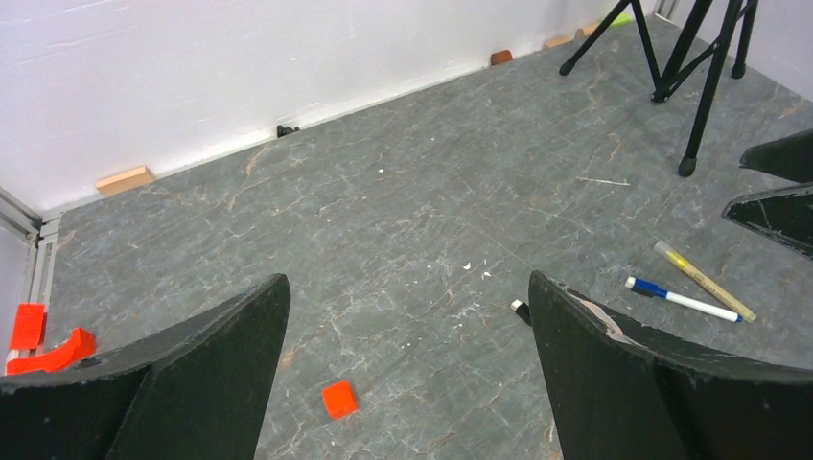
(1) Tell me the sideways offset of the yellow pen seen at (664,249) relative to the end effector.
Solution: Roughly 11.8 in right for the yellow pen seen at (664,249).
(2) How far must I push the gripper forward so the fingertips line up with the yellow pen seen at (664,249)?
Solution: 8.2 in forward.
